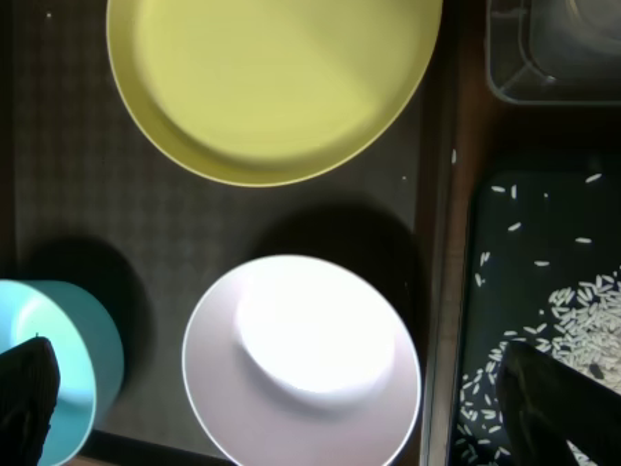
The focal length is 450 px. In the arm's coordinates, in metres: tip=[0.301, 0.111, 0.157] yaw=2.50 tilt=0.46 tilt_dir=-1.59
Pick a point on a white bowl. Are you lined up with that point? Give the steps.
White bowl: at (289, 316)
Spot straight below the gripper: (345, 272)
Error right in the picture ~ -0.036 m
Error up in the picture ~ -0.034 m
Picture right, in the arm's axes = (cos(yaw), sin(yaw)) = (cos(2.50), sin(2.50)) = (-0.801, 0.598)
Picture up, in the arm's axes = (-sin(yaw), cos(yaw)) = (-0.598, -0.801)
Move = error right * picture right + error up * picture up = -0.036 * (-0.801, 0.598) + (-0.034) * (-0.598, -0.801) = (0.049, 0.006) m
Goal = tip + move = (0.301, 0.111) + (0.049, 0.006) = (0.350, 0.117) m
Length of the move = sqrt(0.049**2 + 0.006**2) = 0.049 m
Lined up (within 0.02 m)? 0.049 >= 0.02, so no
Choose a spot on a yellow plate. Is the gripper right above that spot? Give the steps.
Yellow plate: at (270, 58)
Spot straight below the gripper: (345, 272)
Error right in the picture ~ -0.046 m
Error up in the picture ~ 0.114 m
Picture right, in the arm's axes = (cos(yaw), sin(yaw)) = (cos(2.50), sin(2.50)) = (-0.801, 0.598)
Picture up, in the arm's axes = (-sin(yaw), cos(yaw)) = (-0.598, -0.801)
Move = error right * picture right + error up * picture up = -0.046 * (-0.801, 0.598) + 0.114 * (-0.598, -0.801) = (-0.031, -0.119) m
Goal = tip + move = (0.301, 0.111) + (-0.031, -0.119) = (0.270, -0.008) m
Length of the move = sqrt((-0.031)**2 + (-0.119)**2) = 0.123 m
Lined up (within 0.02 m)? 0.123 >= 0.02, so no
